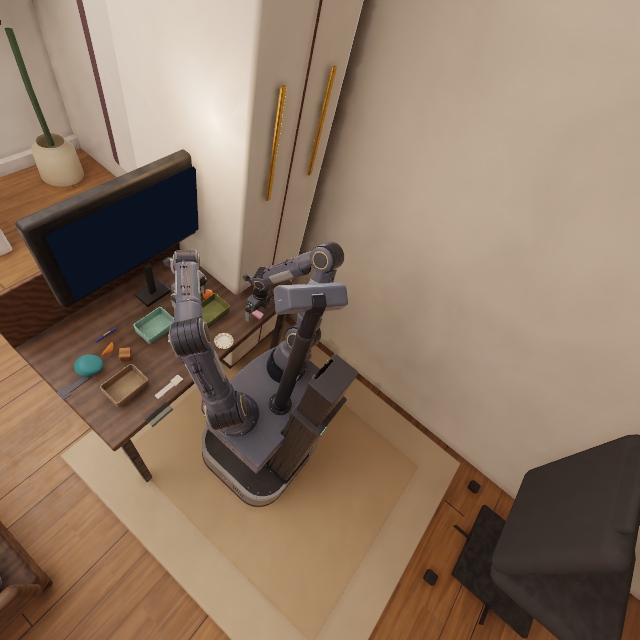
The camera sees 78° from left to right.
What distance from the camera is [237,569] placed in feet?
5.977

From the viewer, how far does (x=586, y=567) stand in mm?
1184

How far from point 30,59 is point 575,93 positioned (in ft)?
10.257

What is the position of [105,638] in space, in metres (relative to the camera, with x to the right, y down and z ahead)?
(-0.878, 1.304, 1.612)

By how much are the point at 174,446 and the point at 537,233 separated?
6.259 ft

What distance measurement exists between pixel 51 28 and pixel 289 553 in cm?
329.1

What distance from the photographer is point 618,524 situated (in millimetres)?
1143

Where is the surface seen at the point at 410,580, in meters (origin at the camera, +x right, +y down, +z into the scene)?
(0.452, 1.302, 1.969)

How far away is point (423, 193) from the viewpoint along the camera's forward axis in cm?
151.3

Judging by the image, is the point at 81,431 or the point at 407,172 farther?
the point at 81,431

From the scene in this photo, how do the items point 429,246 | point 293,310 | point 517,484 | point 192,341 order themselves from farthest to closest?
point 517,484 → point 429,246 → point 192,341 → point 293,310

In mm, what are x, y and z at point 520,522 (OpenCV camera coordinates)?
(801, 809, 1574)

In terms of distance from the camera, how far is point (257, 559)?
185.5 centimetres

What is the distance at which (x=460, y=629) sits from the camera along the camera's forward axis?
1901 millimetres

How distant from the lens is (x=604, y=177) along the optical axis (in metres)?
1.131

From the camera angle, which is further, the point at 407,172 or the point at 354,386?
the point at 354,386

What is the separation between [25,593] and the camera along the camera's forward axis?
133.8cm

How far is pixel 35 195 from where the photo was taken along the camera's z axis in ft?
9.062

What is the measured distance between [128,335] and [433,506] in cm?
179.8

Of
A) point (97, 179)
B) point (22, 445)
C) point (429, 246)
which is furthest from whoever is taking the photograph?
point (97, 179)

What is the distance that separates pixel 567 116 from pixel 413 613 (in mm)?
2148

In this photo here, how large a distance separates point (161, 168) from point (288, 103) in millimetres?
464

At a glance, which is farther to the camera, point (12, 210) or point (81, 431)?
point (12, 210)
